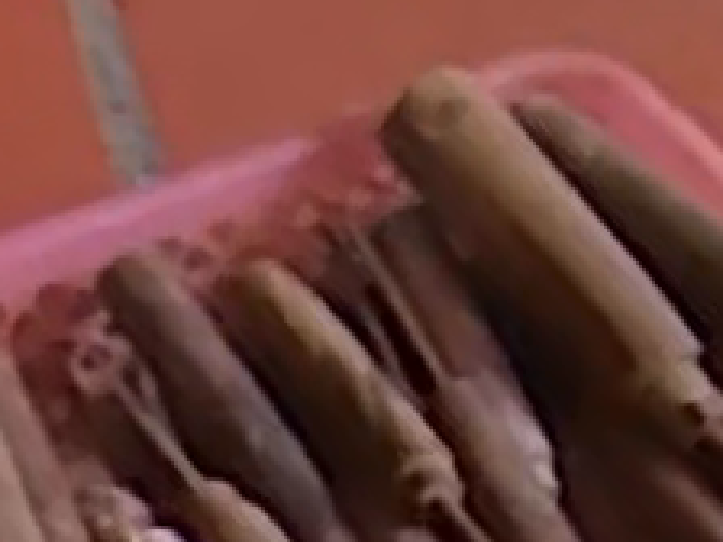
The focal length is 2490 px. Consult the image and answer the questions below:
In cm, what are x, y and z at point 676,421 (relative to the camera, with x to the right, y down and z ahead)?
(8.9, 4.2, 70.3)

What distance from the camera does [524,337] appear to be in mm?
733

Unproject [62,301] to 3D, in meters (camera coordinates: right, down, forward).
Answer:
(-0.086, 0.009, 0.743)

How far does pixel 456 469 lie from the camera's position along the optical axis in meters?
0.687

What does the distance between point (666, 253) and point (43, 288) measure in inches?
7.10

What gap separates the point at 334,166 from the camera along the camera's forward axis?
76.9 cm

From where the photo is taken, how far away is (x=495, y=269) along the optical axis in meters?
0.739

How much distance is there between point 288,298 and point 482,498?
0.099 meters

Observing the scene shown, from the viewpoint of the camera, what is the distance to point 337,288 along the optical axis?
30.63 inches

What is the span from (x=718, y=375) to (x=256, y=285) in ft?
0.464

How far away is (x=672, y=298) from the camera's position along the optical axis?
0.723m

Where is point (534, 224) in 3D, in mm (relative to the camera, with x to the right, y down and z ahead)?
(50, -14, 731)

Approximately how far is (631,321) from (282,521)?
11.4cm

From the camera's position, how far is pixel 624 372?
71.2 cm

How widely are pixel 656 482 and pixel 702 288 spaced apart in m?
0.058

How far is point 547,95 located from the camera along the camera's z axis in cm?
78.1

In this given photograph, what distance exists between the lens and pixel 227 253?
0.768 metres
